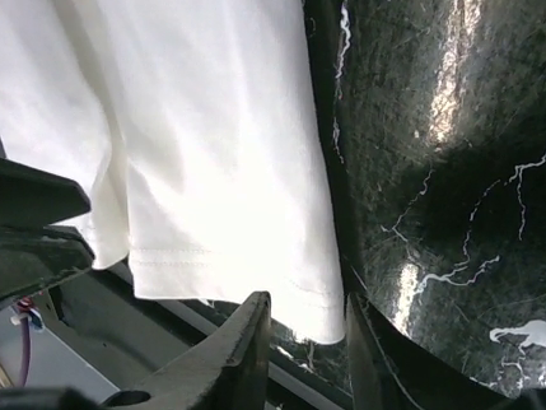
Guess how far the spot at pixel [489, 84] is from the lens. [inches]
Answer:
Its depth is about 5 inches.
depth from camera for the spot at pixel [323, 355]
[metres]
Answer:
Estimated at 0.21 metres.
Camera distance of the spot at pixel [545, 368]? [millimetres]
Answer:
Estimated at 136 millimetres.
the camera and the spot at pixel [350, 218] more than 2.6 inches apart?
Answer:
Yes.
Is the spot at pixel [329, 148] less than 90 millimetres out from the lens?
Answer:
No.
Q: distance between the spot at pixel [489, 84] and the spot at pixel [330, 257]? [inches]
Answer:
Approximately 3 inches.
